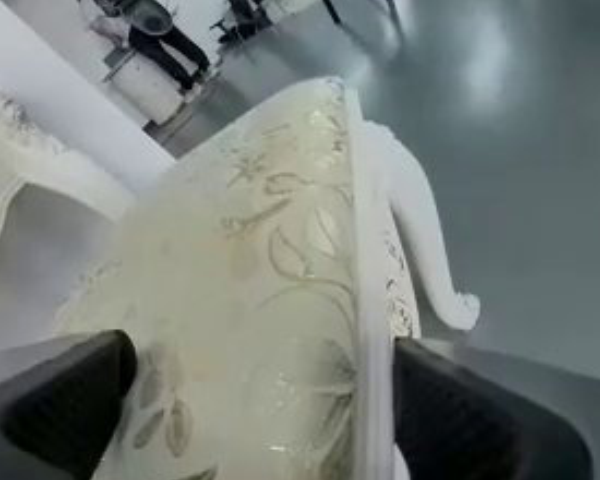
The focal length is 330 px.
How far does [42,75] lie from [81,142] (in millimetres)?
258

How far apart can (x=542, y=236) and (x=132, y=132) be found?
106.1cm

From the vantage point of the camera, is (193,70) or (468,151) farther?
(193,70)

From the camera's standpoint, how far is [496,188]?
563 mm

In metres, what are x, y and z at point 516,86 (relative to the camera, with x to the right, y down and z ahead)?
(0.501, -0.325, 0.634)

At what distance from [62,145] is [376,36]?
126.8cm

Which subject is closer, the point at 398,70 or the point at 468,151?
the point at 468,151

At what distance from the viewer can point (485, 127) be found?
643 mm

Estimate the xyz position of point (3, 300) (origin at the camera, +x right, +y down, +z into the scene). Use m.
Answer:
(-0.727, 0.184, 0.643)

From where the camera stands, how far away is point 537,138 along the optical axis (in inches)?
21.55

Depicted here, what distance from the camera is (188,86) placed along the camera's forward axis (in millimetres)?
3052

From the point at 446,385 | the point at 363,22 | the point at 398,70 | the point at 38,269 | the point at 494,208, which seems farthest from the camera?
the point at 363,22

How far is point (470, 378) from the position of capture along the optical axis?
2.45 inches

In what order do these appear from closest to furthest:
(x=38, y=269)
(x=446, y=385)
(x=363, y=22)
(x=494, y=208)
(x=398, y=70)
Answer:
(x=446, y=385)
(x=494, y=208)
(x=38, y=269)
(x=398, y=70)
(x=363, y=22)

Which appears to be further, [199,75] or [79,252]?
[199,75]

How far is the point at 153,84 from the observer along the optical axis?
9.358ft

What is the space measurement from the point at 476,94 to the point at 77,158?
2.756 ft

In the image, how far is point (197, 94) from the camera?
2812mm

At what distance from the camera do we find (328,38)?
1521 mm

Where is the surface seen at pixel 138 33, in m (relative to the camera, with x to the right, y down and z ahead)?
(-1.601, -2.028, 2.614)

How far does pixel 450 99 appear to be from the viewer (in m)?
0.749

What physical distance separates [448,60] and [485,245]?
0.612m

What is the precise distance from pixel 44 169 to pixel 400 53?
1.103m
